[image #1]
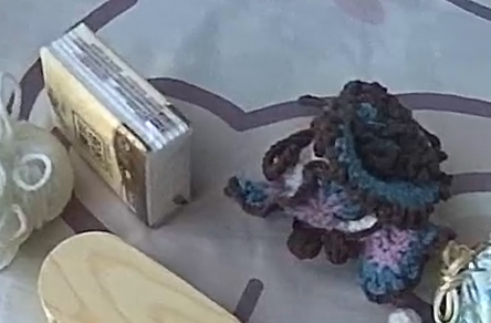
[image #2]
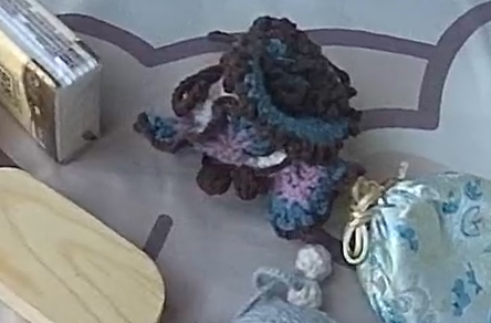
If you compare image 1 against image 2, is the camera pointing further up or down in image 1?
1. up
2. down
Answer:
1.
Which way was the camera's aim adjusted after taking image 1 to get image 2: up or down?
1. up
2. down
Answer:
2.
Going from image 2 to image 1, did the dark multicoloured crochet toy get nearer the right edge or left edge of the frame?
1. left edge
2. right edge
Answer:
2.
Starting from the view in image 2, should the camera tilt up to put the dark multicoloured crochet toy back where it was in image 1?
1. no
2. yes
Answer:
2.
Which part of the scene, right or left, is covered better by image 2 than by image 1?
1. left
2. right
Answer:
2.
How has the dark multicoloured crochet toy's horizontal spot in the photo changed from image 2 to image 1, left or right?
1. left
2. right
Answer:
2.
